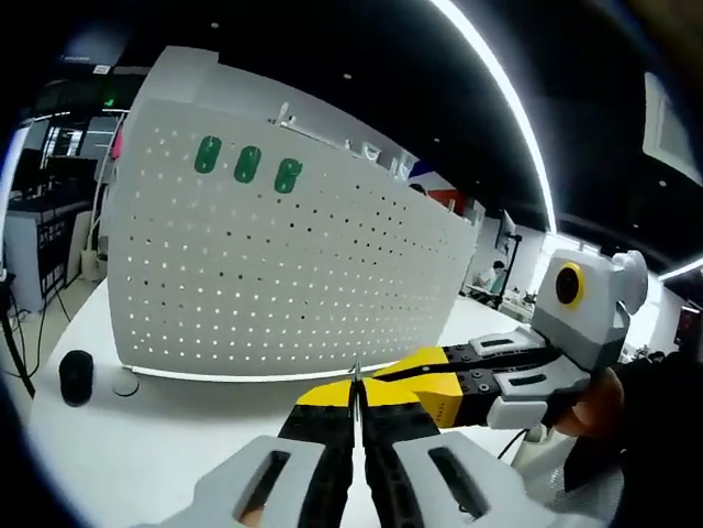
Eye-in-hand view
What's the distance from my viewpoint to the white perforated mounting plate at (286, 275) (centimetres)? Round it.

~31 cm

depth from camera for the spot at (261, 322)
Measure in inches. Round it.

~12 in

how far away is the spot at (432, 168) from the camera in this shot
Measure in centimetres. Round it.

~393 cm

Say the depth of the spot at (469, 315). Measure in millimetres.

~1265 mm

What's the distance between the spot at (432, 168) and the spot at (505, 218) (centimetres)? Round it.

~260 cm

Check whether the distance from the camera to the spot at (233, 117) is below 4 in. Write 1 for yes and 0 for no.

0

